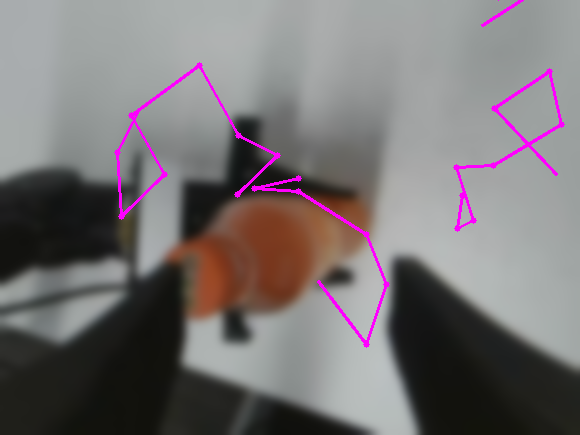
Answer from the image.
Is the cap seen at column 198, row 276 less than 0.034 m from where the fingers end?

No

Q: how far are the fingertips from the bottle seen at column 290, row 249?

0.084 m

